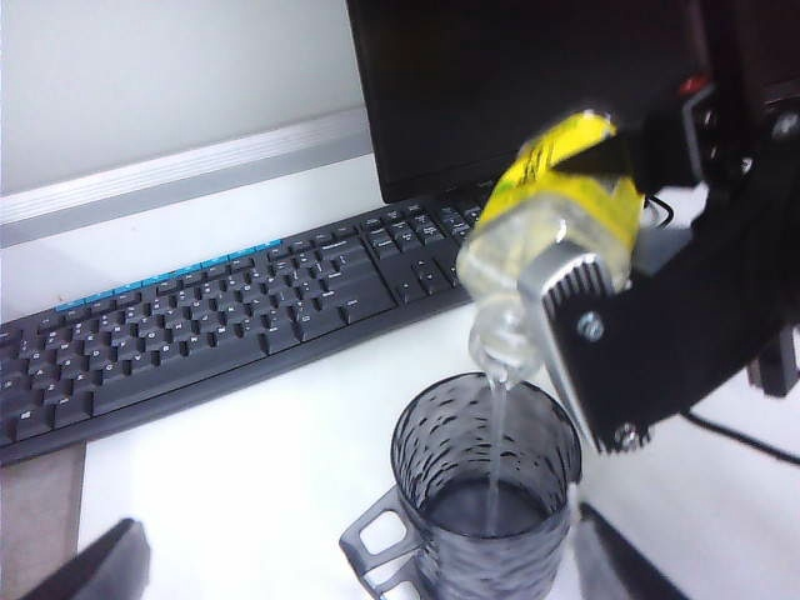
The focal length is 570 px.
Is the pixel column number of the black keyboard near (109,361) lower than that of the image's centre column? yes
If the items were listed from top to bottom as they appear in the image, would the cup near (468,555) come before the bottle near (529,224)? no
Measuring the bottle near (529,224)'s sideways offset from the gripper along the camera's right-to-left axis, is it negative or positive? negative
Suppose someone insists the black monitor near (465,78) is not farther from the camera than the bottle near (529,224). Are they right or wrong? wrong
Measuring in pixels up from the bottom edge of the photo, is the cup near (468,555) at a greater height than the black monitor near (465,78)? no
